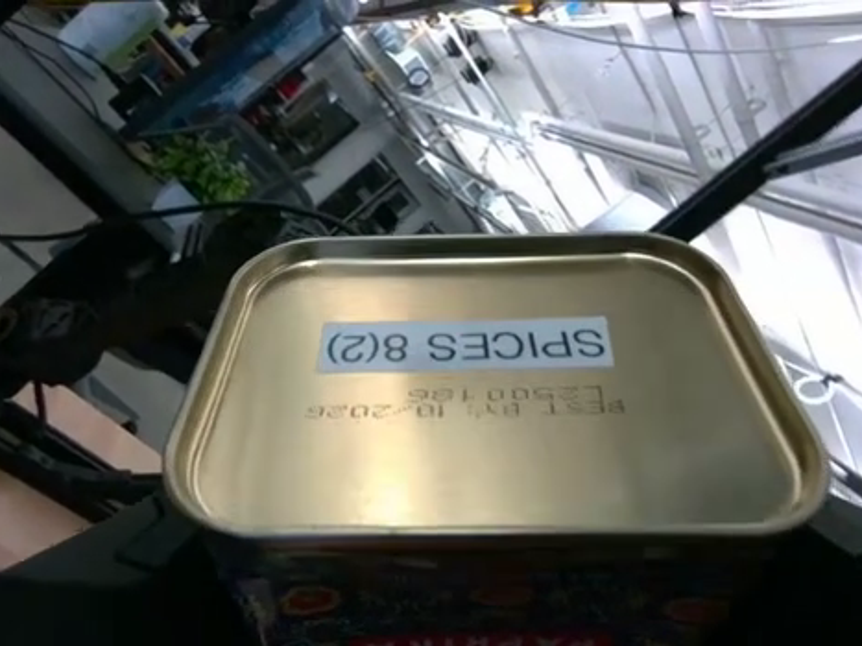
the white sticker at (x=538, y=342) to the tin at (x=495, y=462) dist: 1.8 cm
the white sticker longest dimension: 3.7 cm
